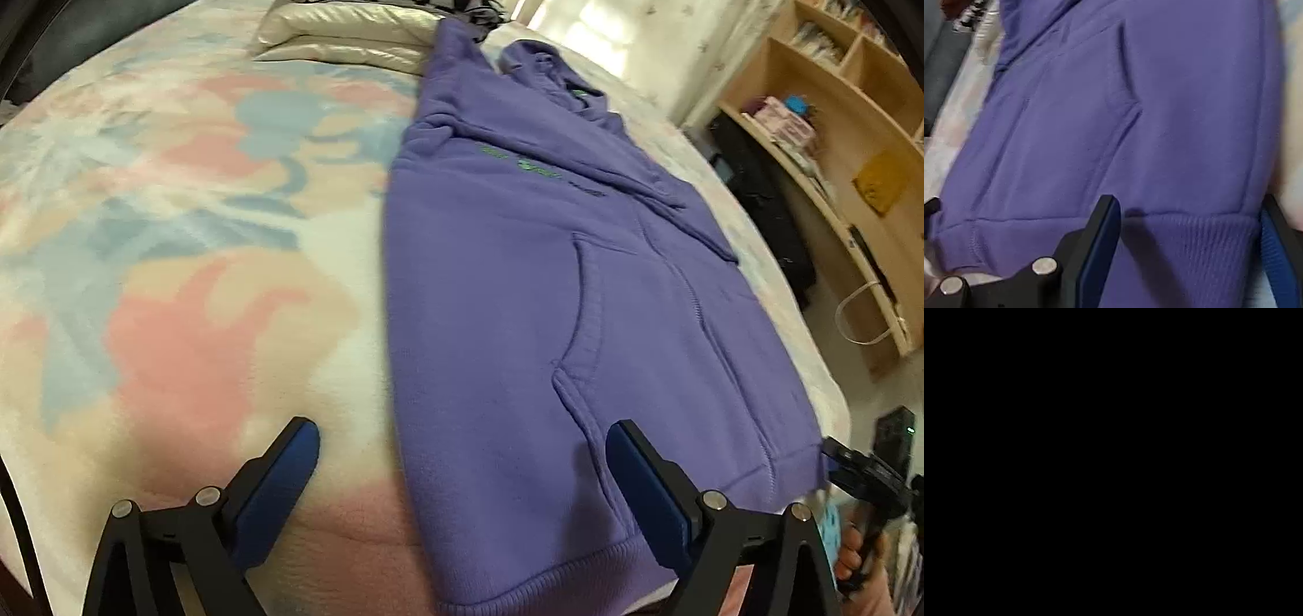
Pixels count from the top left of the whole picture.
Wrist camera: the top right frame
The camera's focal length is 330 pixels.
(1) The hoodie at column 1142, row 80 from the surface at column 1194, row 254, distance? Reply in plain English.
Solution: The straight-line distance between the hoodie at column 1142, row 80 and the surface at column 1194, row 254 is 11.2 centimetres.
(2) please estimate depth for the hoodie at column 1142, row 80
Reply in plain English.
Solution: In this image, the depth of the hoodie at column 1142, row 80 is roughly 18.9 centimetres.
(3) distance camera the surface at column 1168, row 200
Reply in plain English.
Solution: From the lens, the surface at column 1168, row 200 is about 12.7 centimetres away.
(4) How much is the distance from the surface at column 1225, row 87 to the surface at column 1168, row 200? Reply in plain English.
Solution: The direct distance between the surface at column 1225, row 87 and the surface at column 1168, row 200 works out to 5.6 centimetres.
(5) Depth reading at the surface at column 1251, row 225? Reply in plain English.
Solution: The range from the camera to the surface at column 1251, row 225 is 10.1 centimetres.
(6) Checking: how far is the surface at column 1223, row 89 from my camera right now? Reply in plain English.
Solution: The estimated depth of the surface at column 1223, row 89 from the camera is 13.7 centimetres.
